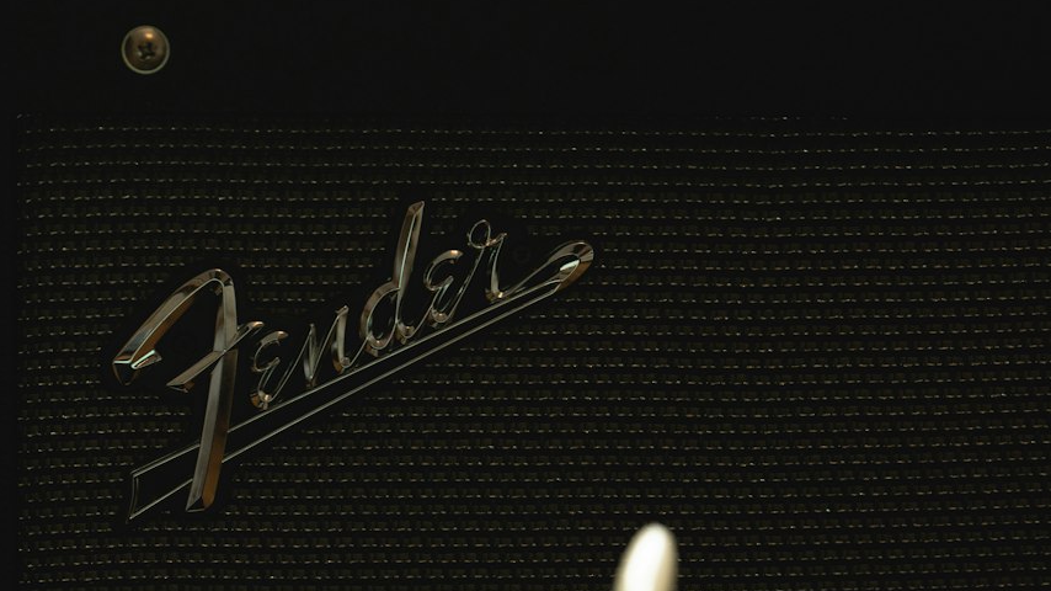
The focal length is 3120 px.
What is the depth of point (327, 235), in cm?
80.8
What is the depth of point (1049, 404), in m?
0.841
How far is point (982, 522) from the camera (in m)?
0.846
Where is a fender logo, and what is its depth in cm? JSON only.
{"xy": [323, 360], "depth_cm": 81.5}
